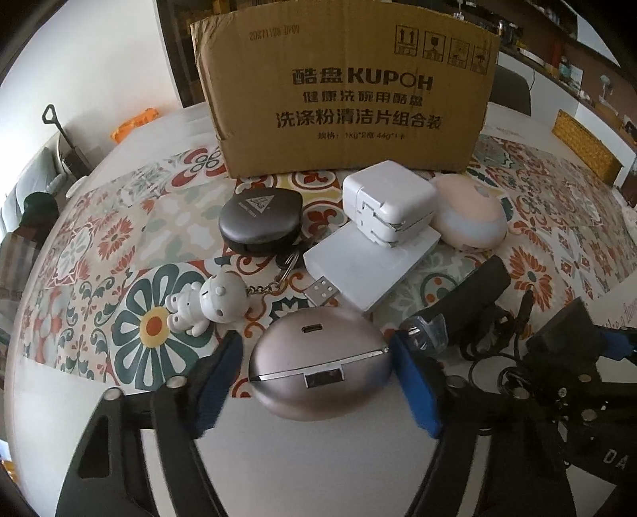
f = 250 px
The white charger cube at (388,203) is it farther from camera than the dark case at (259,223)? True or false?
False

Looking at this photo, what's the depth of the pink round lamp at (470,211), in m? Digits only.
0.132

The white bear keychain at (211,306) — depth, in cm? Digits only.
11.3

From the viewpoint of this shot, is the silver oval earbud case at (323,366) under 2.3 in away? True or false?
False

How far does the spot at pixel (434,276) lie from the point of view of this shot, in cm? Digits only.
14.2

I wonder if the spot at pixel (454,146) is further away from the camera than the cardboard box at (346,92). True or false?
True

